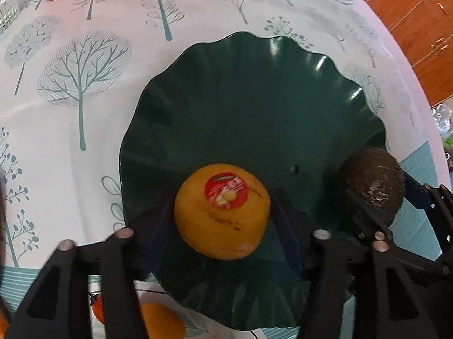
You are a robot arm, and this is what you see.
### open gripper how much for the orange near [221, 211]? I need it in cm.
Just about 4.7 cm.

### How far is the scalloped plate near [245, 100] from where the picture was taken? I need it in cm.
16.5 cm or so.

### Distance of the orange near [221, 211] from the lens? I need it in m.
The orange near [221, 211] sits about 0.087 m away.

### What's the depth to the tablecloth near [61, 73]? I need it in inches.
It's 5.8 in away.

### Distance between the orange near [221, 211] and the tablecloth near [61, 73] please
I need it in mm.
Around 186 mm.

